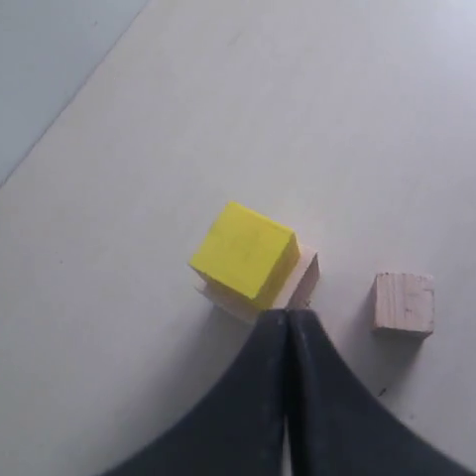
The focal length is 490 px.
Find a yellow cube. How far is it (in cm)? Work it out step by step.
Pixel: (247, 255)
Opposite edges: (228, 289), (266, 218)
Size in pixels = sqrt((266 - 228)^2 + (289 - 218)^2) = 81 px
Actual size ≈ 6.0 cm
Depth = focal length * actual size / size in pixels = 490 * 6.0 / 81 = 36.3 cm
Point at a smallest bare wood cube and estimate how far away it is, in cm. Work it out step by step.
Pixel: (404, 295)
Opposite edges: (403, 273), (403, 334)
Size in pixels = 334 - 273 = 61 px
Actual size ≈ 5.3 cm
Depth = focal length * actual size / size in pixels = 490 * 5.3 / 61 = 42.6 cm
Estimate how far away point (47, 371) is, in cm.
48.3
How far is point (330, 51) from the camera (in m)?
0.589
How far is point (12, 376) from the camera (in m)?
0.484
